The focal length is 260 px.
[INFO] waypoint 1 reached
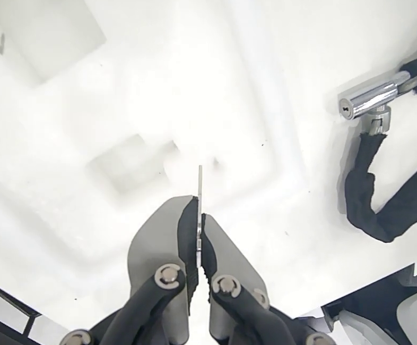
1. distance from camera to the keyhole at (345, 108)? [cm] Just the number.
20.4
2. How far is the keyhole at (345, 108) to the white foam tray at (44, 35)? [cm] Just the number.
19.9
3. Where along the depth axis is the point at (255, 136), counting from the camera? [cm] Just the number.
16.4
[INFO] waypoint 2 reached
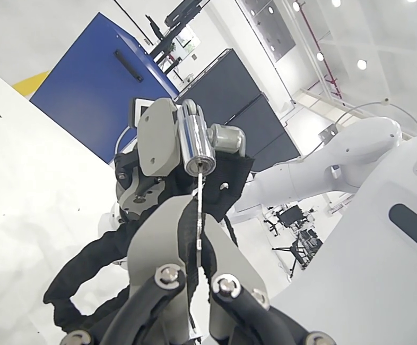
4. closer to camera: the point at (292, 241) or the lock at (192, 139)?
lock at (192, 139)
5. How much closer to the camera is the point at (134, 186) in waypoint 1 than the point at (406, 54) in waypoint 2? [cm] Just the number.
431.0
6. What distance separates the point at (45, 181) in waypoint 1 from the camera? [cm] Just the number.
15.2
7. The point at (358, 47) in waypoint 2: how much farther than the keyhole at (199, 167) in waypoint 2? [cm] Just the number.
520.5
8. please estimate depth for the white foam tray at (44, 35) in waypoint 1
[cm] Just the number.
12.7
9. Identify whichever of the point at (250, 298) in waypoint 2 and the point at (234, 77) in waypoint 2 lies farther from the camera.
point at (234, 77) in waypoint 2
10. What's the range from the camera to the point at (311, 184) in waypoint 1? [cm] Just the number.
23.5
